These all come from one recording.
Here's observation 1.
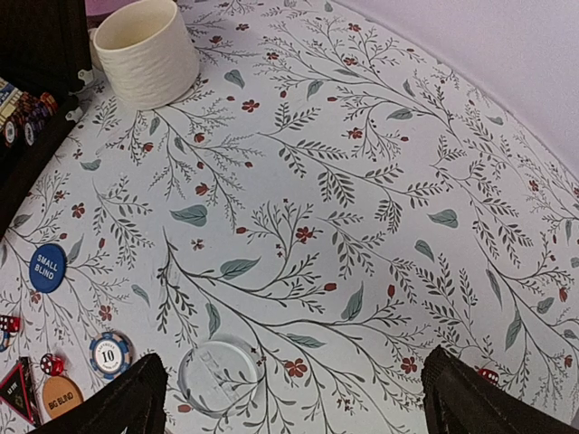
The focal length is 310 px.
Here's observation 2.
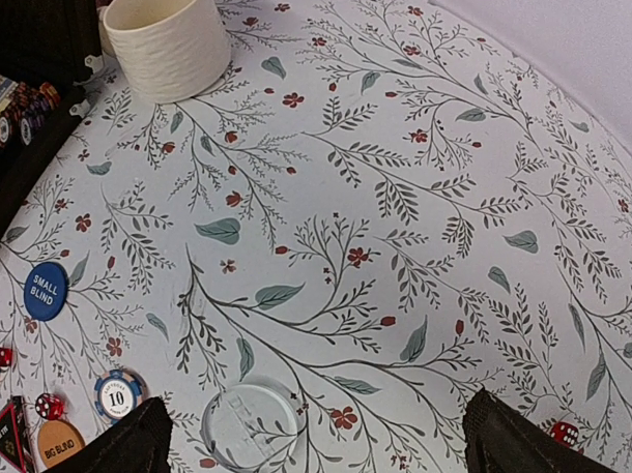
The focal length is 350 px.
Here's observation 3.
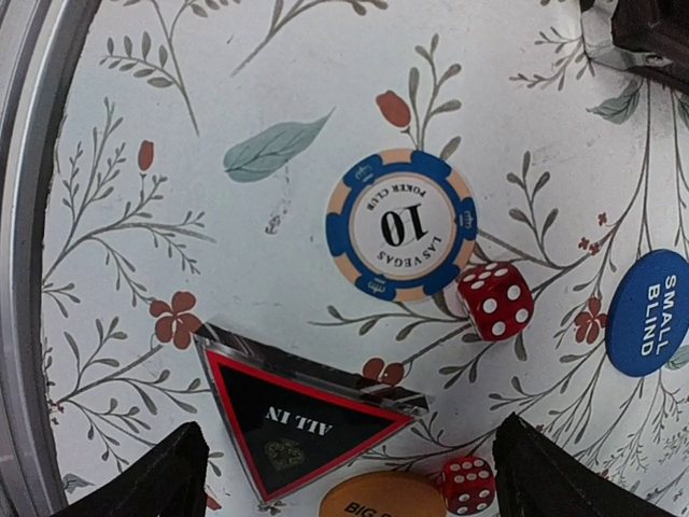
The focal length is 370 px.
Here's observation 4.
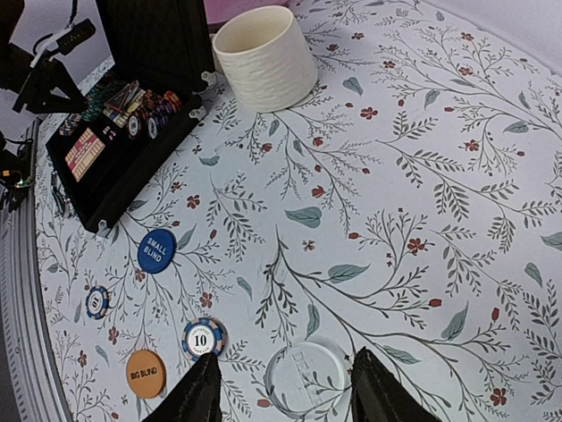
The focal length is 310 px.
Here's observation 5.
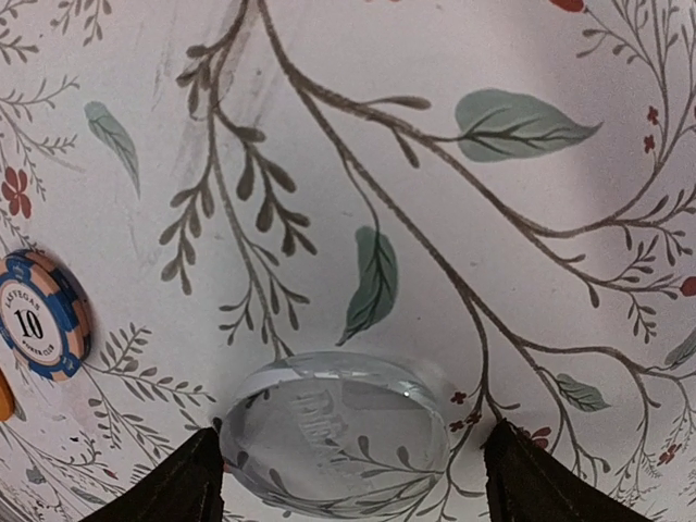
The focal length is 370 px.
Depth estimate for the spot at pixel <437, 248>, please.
7.4 cm.
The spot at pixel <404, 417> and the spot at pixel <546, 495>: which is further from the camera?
The spot at pixel <404, 417>.
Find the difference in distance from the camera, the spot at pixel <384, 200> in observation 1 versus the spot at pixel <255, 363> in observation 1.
5.0 cm.
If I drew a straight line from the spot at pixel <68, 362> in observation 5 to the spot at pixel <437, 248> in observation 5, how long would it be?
10.1 cm.
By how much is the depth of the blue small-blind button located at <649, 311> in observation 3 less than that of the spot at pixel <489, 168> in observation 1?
18.4 cm.
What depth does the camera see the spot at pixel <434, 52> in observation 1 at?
34.9 cm.
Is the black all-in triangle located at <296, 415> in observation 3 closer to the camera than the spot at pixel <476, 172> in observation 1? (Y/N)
Y.
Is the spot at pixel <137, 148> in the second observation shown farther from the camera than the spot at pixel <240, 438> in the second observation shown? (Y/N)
Y.
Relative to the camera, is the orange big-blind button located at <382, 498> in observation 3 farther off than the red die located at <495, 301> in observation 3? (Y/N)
Y.
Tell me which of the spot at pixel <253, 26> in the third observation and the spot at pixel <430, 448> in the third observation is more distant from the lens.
The spot at pixel <430, 448> in the third observation.
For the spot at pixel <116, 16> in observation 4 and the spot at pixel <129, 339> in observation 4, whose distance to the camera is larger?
The spot at pixel <116, 16> in observation 4.
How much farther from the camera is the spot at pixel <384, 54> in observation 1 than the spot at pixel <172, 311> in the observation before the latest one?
7.1 cm.
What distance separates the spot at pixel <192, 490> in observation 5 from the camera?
6.2 cm.
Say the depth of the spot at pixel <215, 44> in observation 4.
27.9 cm.
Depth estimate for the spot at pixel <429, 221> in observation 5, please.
7.2 cm.
